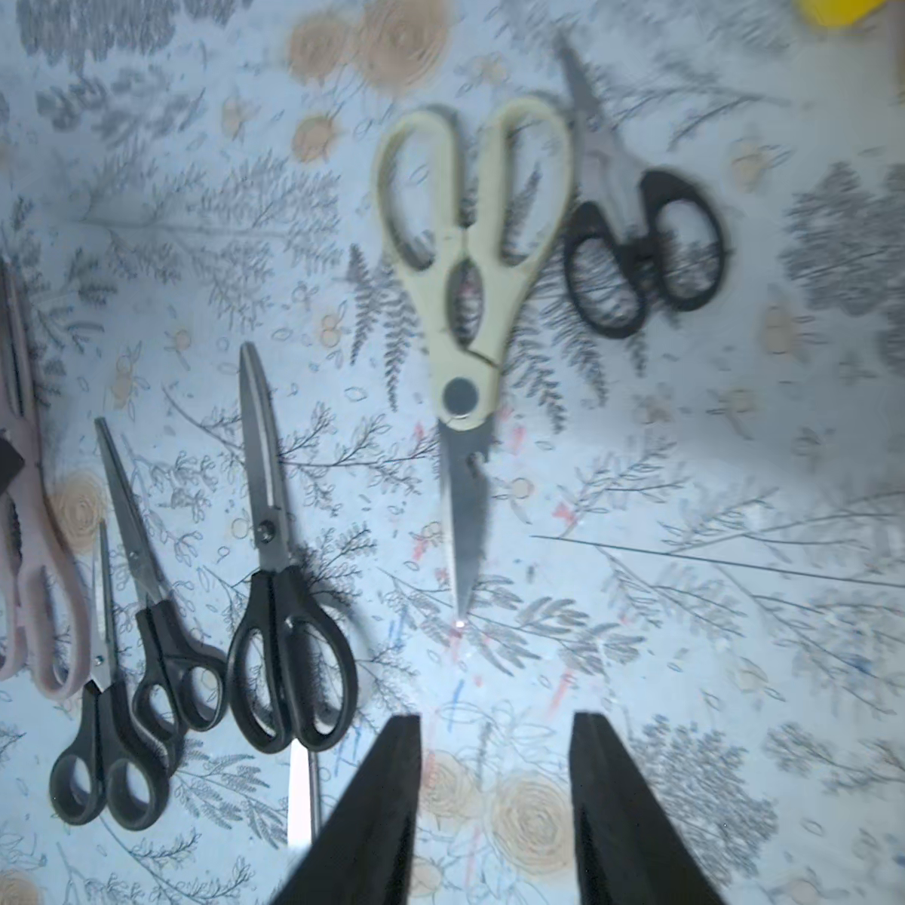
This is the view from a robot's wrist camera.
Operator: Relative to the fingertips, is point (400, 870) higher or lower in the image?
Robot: Lower.
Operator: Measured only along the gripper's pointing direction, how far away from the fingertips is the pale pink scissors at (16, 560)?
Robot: 14.8 cm.
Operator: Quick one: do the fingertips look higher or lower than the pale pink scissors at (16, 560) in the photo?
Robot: Lower.
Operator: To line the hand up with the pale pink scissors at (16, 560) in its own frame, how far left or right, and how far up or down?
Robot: 25.1 cm to the left, then 7.7 cm down.
